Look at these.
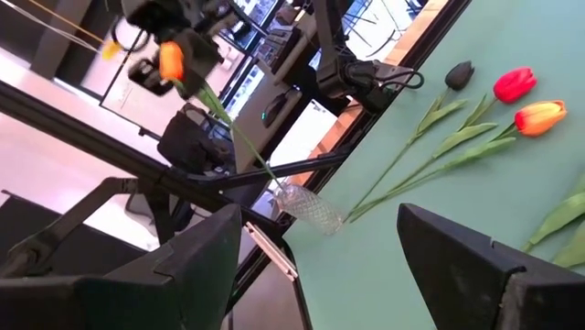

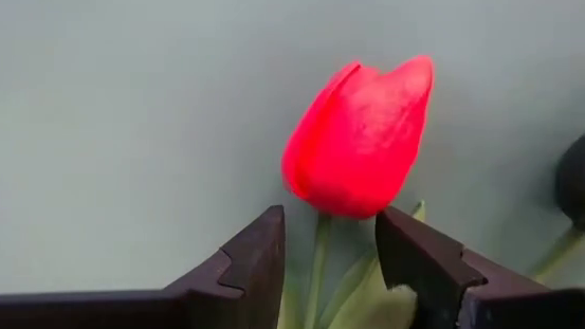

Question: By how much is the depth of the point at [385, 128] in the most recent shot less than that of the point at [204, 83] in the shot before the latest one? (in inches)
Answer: 11.1

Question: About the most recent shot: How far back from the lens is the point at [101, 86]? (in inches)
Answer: 5.1

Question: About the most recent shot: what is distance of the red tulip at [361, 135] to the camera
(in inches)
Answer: 3.7

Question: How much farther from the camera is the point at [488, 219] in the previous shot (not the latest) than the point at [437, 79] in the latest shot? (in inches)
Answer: 9.3

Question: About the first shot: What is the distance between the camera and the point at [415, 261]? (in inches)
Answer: 3.7

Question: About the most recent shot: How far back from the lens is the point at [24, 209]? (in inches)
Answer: 5.8

